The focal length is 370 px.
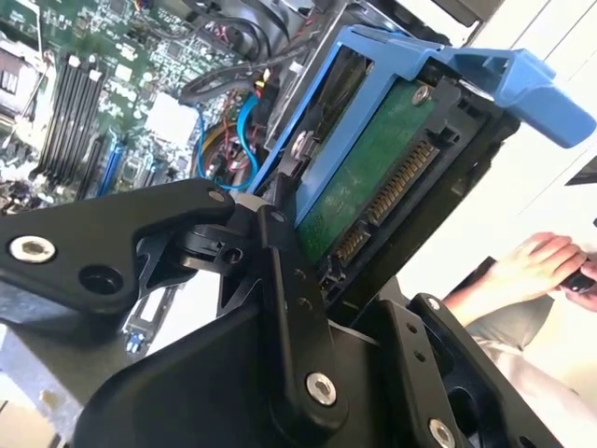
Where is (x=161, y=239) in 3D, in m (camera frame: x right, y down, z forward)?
(-0.035, 0.004, 0.095)

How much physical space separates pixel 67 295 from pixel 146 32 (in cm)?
36.6

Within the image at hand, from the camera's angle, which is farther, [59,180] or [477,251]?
[477,251]

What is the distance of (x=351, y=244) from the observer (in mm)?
108

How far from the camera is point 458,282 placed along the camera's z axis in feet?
1.75

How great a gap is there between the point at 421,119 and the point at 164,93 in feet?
1.13

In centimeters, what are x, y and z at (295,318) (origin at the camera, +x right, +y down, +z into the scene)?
(0.0, 2.0, 7.7)

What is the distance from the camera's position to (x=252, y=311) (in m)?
0.08

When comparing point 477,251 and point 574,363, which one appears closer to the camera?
point 477,251

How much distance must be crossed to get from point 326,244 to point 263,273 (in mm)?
26

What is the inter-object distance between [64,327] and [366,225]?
0.246 feet

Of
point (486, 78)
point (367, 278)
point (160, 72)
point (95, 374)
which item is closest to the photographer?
point (95, 374)

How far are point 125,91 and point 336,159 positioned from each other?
0.34 metres

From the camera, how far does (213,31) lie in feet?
1.14

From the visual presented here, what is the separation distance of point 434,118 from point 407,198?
21 mm

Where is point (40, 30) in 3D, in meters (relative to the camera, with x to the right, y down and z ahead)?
(-0.246, -0.184, 0.350)

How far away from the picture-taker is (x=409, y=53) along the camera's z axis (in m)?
0.11

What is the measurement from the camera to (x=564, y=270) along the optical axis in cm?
59.9

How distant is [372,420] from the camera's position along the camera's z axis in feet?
0.24

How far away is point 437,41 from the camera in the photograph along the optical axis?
23.0 centimetres

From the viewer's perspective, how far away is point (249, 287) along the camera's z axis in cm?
9.9

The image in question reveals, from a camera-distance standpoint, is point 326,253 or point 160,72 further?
point 160,72

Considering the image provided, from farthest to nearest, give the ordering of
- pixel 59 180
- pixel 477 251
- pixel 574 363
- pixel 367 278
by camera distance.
pixel 574 363
pixel 477 251
pixel 59 180
pixel 367 278
